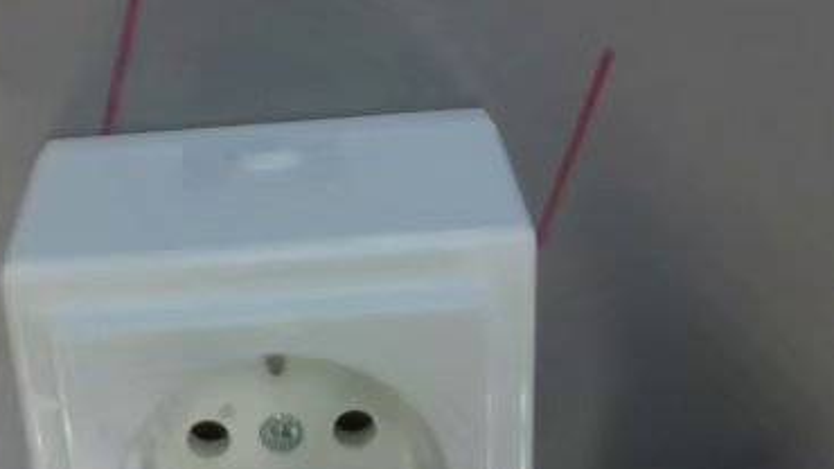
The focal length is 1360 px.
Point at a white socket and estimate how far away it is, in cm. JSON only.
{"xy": [296, 280], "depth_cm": 15.2}
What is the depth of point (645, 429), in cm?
21.6
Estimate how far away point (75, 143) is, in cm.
19.1
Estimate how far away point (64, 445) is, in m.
0.160
